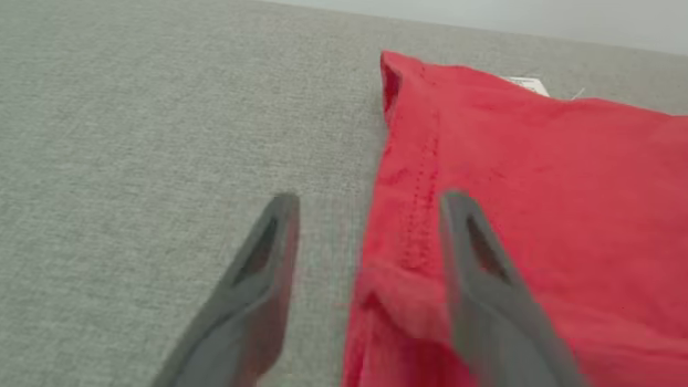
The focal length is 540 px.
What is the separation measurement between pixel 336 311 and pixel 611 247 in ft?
0.312

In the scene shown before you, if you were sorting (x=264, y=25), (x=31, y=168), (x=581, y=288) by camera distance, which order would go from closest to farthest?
(x=581, y=288) → (x=31, y=168) → (x=264, y=25)

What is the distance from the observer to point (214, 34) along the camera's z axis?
0.929 ft

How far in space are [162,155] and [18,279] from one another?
0.209 ft

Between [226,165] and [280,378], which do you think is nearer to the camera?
[280,378]

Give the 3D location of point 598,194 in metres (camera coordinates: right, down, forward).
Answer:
(0.095, 0.000, 0.196)

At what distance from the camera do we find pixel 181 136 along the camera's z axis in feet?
0.672

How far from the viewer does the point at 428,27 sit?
1.043 feet

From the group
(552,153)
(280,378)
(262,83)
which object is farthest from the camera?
(262,83)

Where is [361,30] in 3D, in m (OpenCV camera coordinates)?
(0.010, -0.093, 0.305)

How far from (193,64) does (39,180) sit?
3.77 inches

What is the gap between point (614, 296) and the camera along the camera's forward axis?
6.20 inches

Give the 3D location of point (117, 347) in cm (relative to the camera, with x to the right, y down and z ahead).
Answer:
(-5.8, 4.0, 13.7)

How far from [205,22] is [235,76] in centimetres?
7.2

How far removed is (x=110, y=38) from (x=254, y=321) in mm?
241

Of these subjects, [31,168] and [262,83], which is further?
[262,83]

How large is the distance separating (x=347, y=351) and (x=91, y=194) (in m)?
0.102

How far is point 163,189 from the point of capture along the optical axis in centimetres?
18.1

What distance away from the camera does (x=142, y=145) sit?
199 mm

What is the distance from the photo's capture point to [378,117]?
0.224 meters

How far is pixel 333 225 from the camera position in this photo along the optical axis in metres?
0.175

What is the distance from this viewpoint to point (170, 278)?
0.504 ft

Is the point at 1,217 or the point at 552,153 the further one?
the point at 552,153
